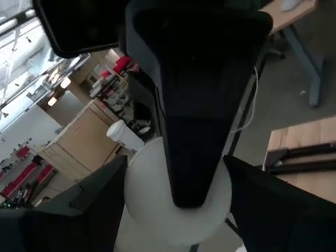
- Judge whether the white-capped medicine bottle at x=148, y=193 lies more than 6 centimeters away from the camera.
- yes
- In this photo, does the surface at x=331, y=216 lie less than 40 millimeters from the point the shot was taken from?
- no
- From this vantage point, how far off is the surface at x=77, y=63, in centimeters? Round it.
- ~512 centimeters
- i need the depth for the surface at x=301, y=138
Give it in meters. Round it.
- ~0.67 meters
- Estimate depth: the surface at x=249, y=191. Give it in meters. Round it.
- ~0.08 meters
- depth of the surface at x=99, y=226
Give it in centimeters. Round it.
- ~7 centimeters
